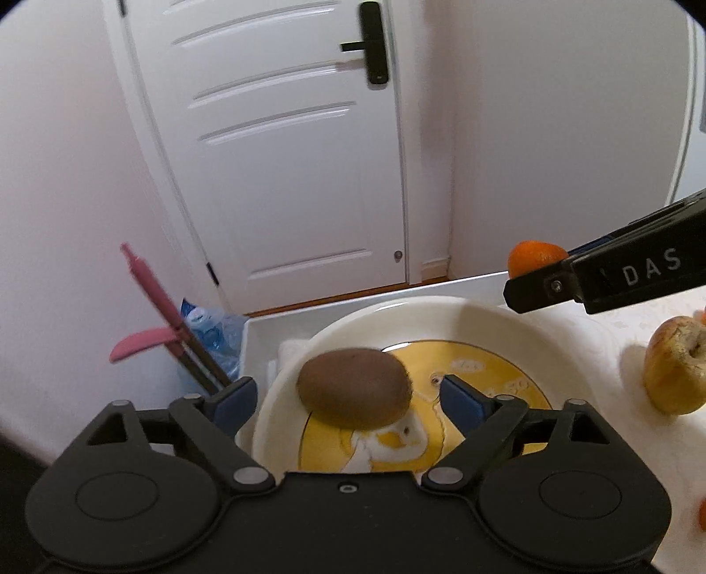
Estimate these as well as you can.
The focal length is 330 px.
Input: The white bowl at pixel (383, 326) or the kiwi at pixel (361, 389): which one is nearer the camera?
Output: kiwi
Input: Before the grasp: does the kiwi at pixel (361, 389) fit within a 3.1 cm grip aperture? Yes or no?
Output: no
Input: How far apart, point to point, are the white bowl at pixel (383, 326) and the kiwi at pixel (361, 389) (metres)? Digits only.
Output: 0.063
